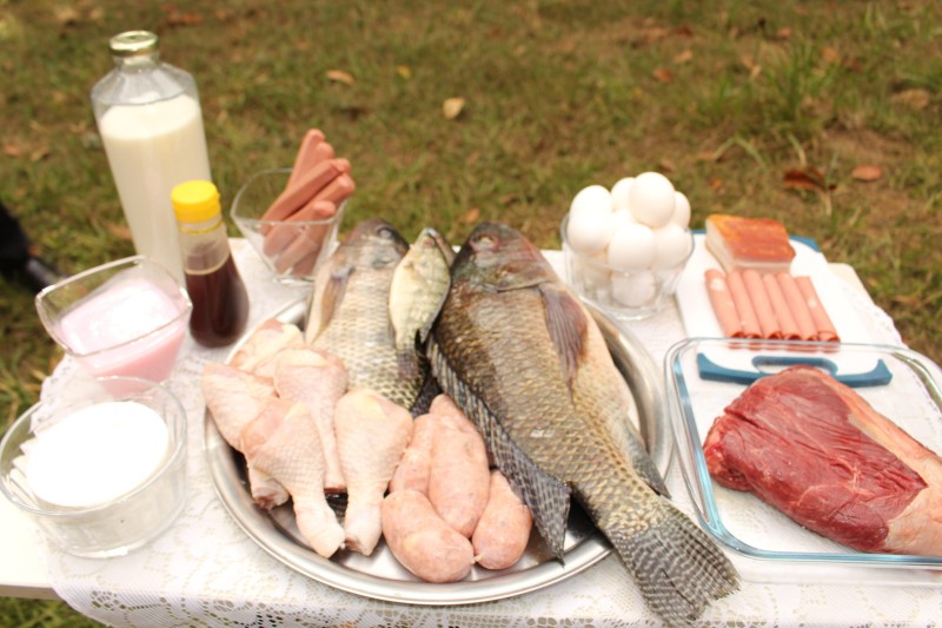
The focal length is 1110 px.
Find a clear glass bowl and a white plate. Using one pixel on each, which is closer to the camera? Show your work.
Clear glass bowl: at (119, 318), depth ≈ 96.0 cm
White plate: at (800, 266), depth ≈ 115.0 cm
Comparison: 96.0 < 115.0
Closer to the camera: clear glass bowl
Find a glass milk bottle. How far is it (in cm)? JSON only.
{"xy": [151, 139], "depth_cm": 103.8}
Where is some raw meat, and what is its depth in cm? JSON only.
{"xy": [369, 460], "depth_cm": 85.5}
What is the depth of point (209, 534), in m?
0.868
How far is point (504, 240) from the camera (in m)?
1.008
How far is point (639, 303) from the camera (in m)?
1.068
